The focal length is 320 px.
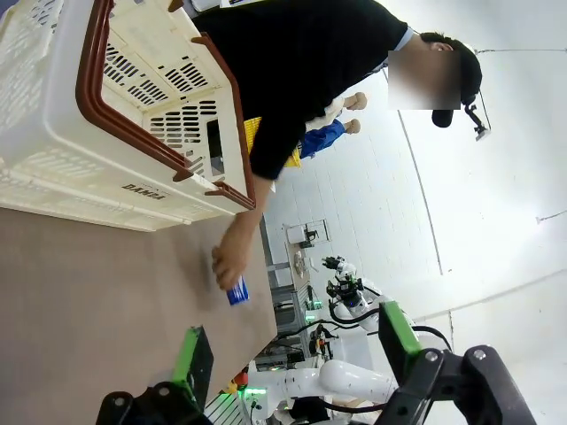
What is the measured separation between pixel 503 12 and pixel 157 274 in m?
6.258

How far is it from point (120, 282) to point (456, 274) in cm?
463.7

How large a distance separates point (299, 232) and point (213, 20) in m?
2.286

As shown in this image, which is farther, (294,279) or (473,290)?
(473,290)

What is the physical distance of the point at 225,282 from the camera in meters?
0.723

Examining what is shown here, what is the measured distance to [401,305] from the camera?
439.7cm

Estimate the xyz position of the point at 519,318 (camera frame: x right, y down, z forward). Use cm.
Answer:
(345.2, 133.1, 382.1)

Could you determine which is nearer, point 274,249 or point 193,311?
point 193,311

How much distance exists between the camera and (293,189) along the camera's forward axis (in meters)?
4.907

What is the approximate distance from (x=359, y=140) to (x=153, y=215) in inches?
182.09

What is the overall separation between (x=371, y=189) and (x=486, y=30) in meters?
3.425

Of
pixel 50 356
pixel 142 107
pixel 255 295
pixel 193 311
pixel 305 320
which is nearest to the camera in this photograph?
pixel 50 356

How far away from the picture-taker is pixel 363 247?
4.590 m

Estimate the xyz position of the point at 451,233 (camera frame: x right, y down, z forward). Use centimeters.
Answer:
(233.0, 4.9, 423.2)

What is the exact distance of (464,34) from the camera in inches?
153.42

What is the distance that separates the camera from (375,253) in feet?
14.899

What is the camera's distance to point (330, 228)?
15.534 ft

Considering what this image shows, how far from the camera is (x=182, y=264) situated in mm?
629

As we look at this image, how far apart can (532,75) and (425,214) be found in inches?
121.49

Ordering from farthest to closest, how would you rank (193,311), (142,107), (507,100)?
(507,100)
(193,311)
(142,107)

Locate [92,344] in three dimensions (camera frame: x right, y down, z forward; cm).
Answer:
(-25.7, 15.0, 34.3)

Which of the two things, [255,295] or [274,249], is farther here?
[274,249]

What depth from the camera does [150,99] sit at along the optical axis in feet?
1.769
